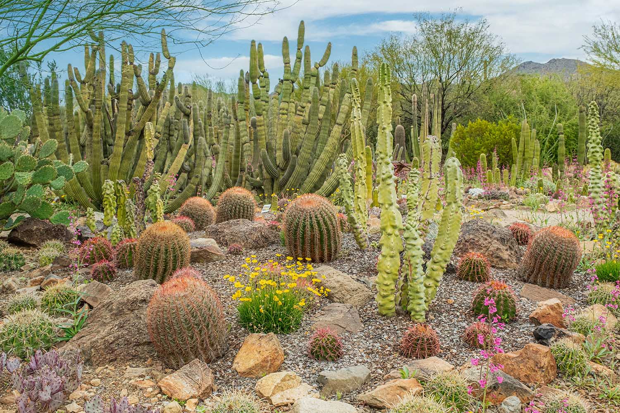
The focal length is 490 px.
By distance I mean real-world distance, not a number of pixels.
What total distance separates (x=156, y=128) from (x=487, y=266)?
8.17m

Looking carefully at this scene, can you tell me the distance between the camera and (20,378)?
313cm

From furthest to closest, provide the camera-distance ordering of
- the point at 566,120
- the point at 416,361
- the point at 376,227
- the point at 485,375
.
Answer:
the point at 566,120
the point at 376,227
the point at 416,361
the point at 485,375

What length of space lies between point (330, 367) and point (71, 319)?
8.02 ft

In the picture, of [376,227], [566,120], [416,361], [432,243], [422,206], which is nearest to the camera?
[416,361]

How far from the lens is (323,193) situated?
989cm

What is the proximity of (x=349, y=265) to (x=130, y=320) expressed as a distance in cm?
251

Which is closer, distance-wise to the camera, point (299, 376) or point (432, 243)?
point (299, 376)

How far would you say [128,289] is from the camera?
4332mm

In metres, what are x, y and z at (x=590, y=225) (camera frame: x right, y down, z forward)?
(4.19, 0.28, 7.37)

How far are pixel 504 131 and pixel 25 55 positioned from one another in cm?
1554

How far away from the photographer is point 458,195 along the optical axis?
3840mm

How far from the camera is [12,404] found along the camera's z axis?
3.32 m

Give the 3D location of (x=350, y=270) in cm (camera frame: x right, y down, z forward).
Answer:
(45, 71, 543)

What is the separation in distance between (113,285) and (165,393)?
7.84 feet

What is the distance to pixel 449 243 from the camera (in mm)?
4090

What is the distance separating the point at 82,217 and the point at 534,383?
28.5 ft

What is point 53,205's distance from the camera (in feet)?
27.7

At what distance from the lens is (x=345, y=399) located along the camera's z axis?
3203mm

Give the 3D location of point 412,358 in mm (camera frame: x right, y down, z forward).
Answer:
(766, 1133, 3682)

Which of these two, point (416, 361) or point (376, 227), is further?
point (376, 227)

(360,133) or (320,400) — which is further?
(360,133)

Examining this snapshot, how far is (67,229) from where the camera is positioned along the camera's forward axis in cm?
773
